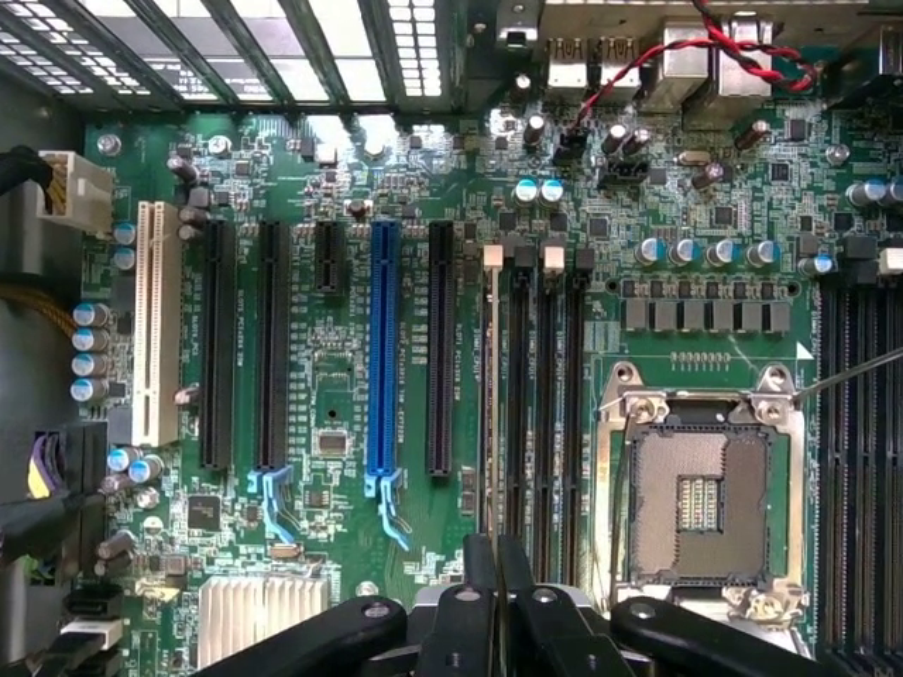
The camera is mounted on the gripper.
If a cover slid in from the right edge of the image, would the ram be hidden before or after the bare processor socket? Return JSON.
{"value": "after"}
Keeping the bare processor socket visible while masking the ram, from which side of the image should a card slide in: right or left? Return JSON.
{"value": "left"}
